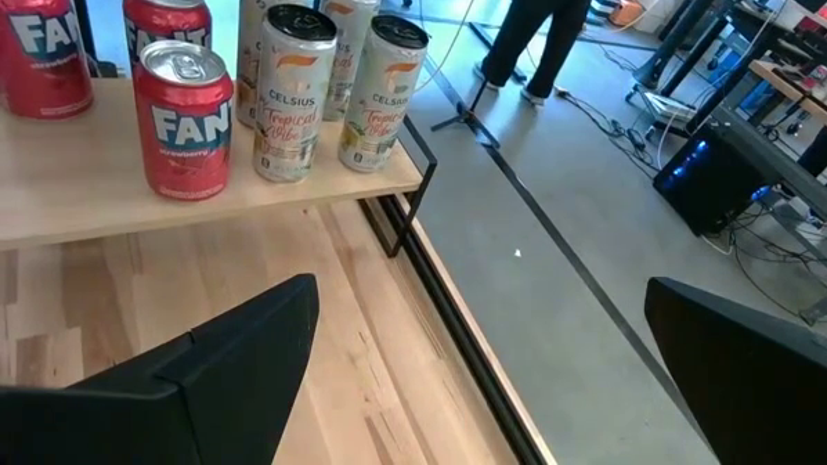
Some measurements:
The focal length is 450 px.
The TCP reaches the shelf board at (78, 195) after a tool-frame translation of 30.8cm to the left, 5.3cm down and 24.0cm forward.
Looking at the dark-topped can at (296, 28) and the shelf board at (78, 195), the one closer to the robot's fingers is the dark-topped can.
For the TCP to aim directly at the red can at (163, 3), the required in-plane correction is 24.5cm to the left and 9.2cm up.
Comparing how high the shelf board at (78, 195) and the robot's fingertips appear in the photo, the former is higher.
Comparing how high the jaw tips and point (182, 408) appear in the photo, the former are higher.
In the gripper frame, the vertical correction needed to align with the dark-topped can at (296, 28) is 7.1cm up.
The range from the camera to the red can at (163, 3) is 36.1cm.
